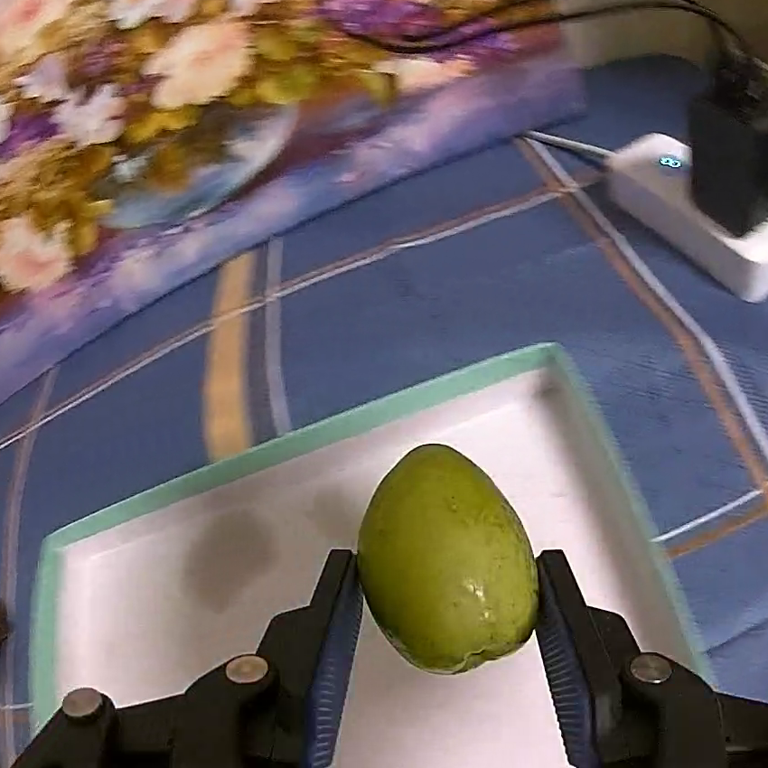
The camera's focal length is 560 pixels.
From which side should air be blown at the flower painting at (119, 77) to move it away from the photo's middle, left or right?
Right.
If a background remover erased everything farther away than the nearer of the flower painting at (119, 77) and the green fruit at (445, 562), would the flower painting at (119, 77) be erased?
Yes.
After mirroring the image left-to-right, would the flower painting at (119, 77) sit to the left or right of the green fruit at (445, 562)?
Right.
Measuring in pixels up from the bottom edge of the photo, is the flower painting at (119, 77) at a lesser height than the green fruit at (445, 562)?
No.
A scanner reads this picture one horizontal line at a time, beginning with the top line. Which of the flower painting at (119, 77) or the green fruit at (445, 562) does it reach first?
The flower painting.
